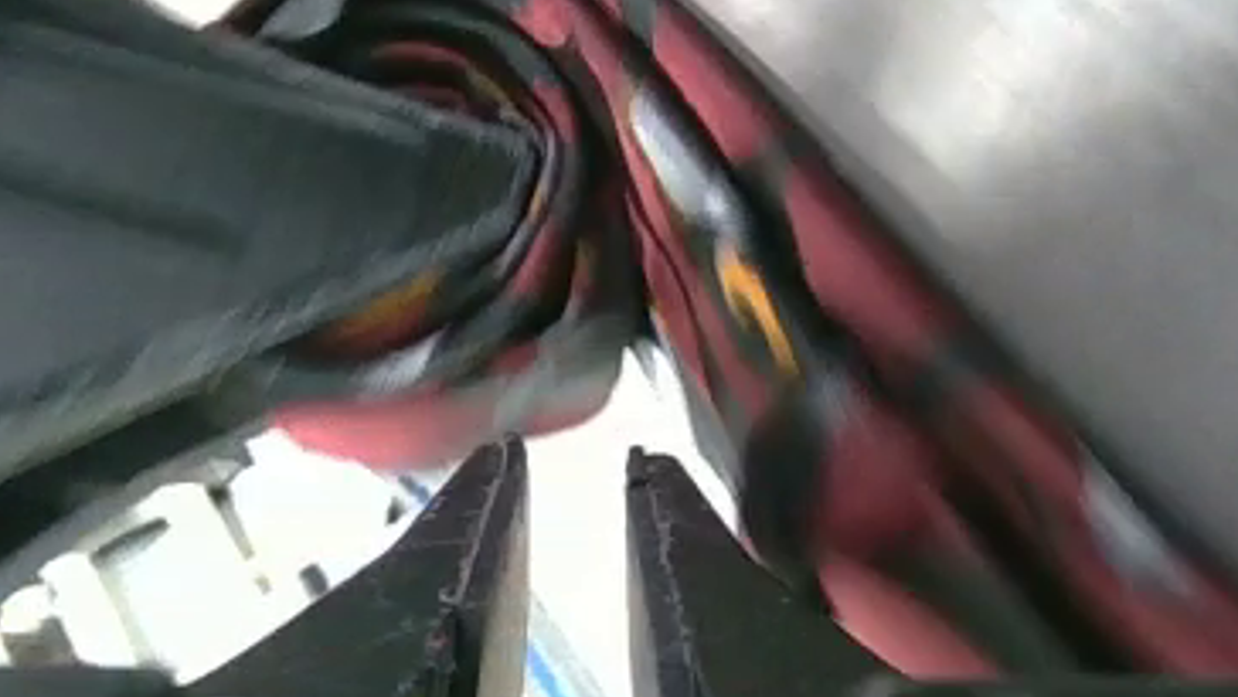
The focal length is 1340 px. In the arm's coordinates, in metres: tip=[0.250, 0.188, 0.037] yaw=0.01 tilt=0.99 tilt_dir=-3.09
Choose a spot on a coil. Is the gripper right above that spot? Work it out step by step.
Coil: at (583, 185)
Going straight down, the gripper lands at: (693, 408)
Offset right in the image: about -0.024 m
Offset up in the image: about 0.016 m
Image right, in the arm's axes = (cos(yaw), sin(yaw)) = (cos(0.01), sin(0.01)) = (1.000, 0.010)
Image up, in the arm's axes = (-sin(yaw), cos(yaw)) = (-0.010, 1.000)
Move = offset right * image right + offset up * image up = -0.024 * (1.000, 0.010) + 0.016 * (-0.010, 1.000) = (-0.024, 0.016) m
New position = tip + move = (0.250, 0.188) + (-0.024, 0.016) = (0.226, 0.204) m
Distance to move = sqrt((-0.024)^2 + 0.016^2) = 0.029 m
Lined up (within 0.02 m)? 0.029 >= 0.02, so no
